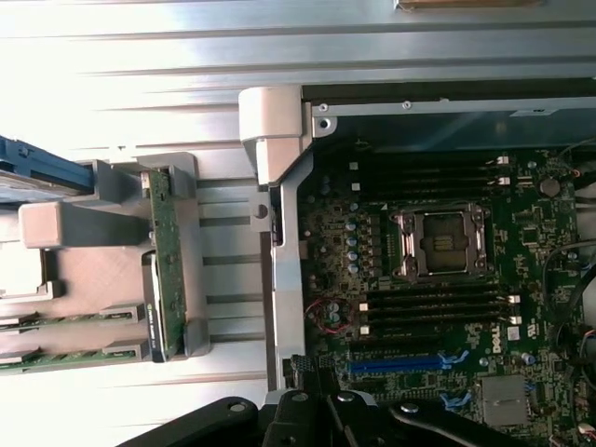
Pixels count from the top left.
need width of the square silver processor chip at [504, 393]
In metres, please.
0.042 m
